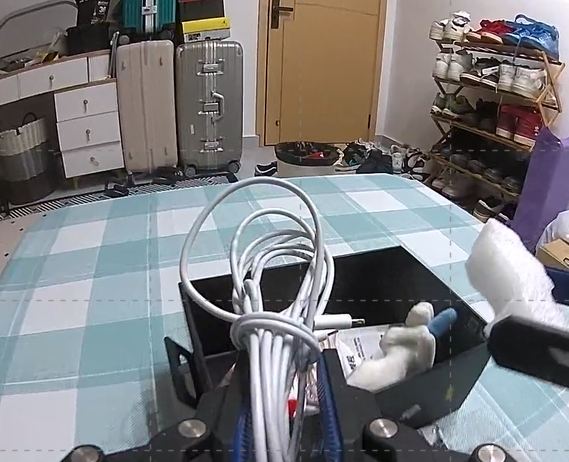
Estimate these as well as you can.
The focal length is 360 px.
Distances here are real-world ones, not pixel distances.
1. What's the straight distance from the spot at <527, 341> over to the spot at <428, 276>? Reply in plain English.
Close to 0.16 m.
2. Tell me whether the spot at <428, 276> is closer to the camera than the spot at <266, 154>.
yes
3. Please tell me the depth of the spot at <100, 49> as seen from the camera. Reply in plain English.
It's 1.50 m away.
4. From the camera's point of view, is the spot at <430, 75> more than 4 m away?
no
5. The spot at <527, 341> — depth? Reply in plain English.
0.09 m from the camera.
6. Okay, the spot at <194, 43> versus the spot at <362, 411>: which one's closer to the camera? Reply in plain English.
The spot at <362, 411> is in front.
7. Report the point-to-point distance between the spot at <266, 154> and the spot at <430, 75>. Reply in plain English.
Estimated: 1.21 m.
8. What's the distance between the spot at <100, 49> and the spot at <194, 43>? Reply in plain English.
It's about 0.50 m.
